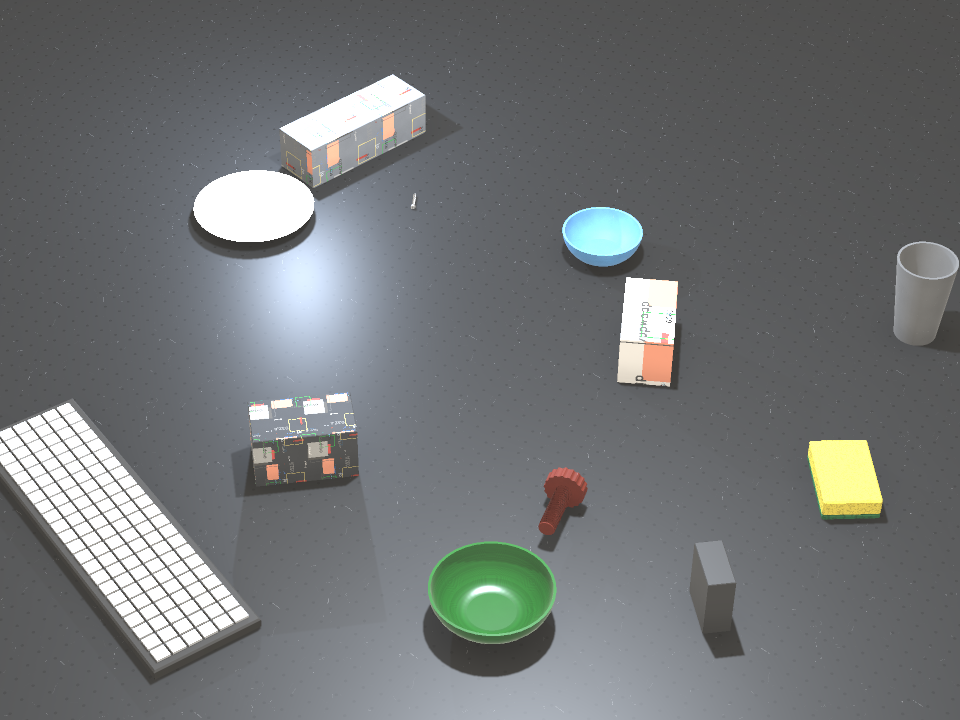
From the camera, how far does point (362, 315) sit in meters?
2.67

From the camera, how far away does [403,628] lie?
2.27m

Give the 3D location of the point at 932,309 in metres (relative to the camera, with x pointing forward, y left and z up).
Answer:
(2.593, -0.555, 0.062)

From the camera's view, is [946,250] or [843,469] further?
[946,250]

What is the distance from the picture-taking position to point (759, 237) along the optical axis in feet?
9.19

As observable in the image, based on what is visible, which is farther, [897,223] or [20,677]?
[897,223]

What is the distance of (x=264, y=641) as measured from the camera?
225.7 cm

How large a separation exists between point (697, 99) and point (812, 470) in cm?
78.6

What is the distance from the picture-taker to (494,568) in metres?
2.32

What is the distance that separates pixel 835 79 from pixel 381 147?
2.249ft

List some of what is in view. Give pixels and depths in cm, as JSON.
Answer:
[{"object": "bowl", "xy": [492, 592], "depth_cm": 230.8}, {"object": "bolt", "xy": [561, 496], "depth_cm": 238.1}]

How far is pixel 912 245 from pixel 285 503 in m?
0.84

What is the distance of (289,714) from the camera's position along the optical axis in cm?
218.2

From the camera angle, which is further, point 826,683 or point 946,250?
point 946,250

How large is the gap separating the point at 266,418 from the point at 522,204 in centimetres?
59.6

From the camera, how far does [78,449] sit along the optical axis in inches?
96.66

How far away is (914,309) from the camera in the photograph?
2.60m

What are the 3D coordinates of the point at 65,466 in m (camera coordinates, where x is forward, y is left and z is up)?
(2.433, 0.477, -0.123)
